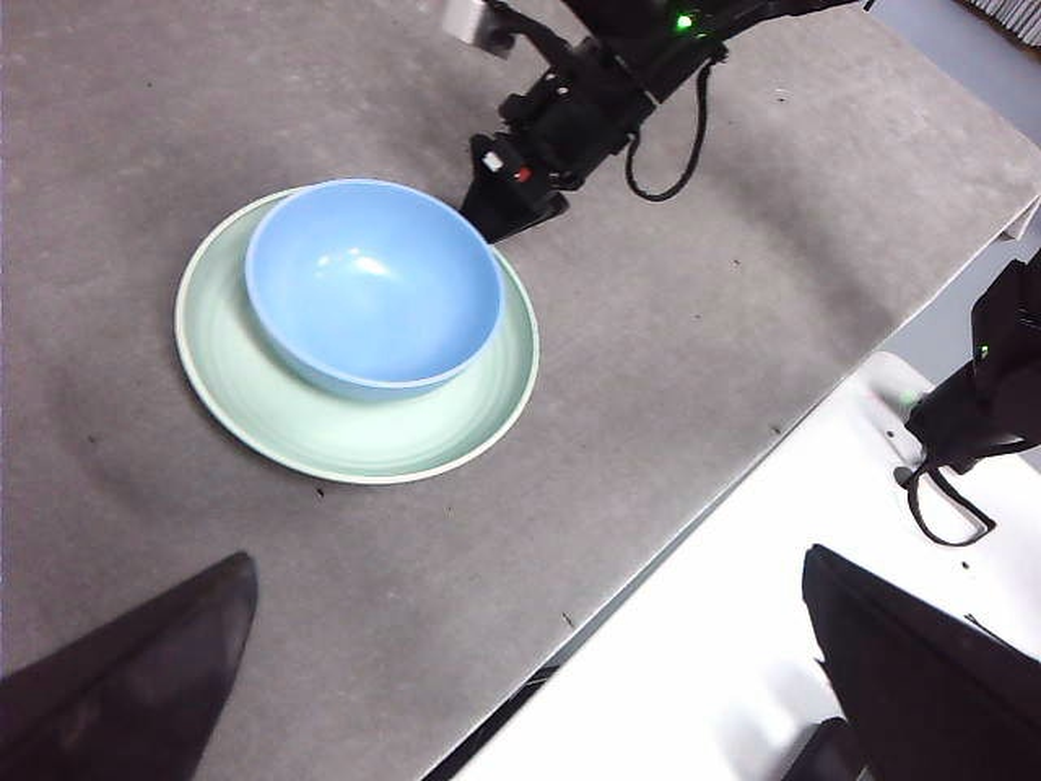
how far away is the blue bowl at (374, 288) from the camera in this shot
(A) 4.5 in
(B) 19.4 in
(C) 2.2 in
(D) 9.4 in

B

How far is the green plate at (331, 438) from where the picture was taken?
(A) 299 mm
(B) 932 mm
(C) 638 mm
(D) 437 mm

D

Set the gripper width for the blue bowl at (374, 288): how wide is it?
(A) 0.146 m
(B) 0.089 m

A

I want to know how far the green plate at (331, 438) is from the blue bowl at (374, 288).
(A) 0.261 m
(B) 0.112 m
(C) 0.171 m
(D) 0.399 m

B

